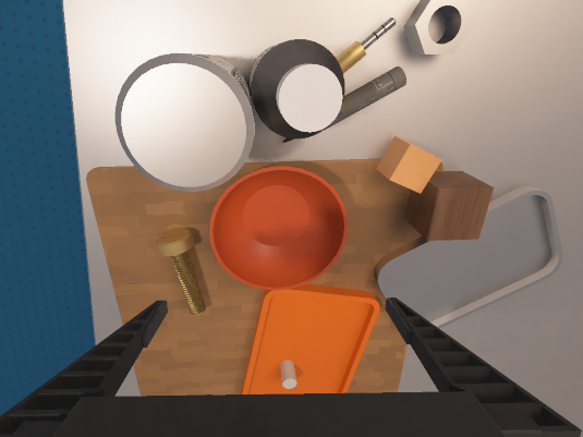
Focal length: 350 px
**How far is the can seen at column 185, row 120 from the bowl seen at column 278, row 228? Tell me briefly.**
Estimated: 6.9 inches.

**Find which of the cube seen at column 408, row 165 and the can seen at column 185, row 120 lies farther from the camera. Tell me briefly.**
The cube is more distant.

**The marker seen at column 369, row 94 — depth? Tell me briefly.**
The marker seen at column 369, row 94 sits about 10.7 inches away.

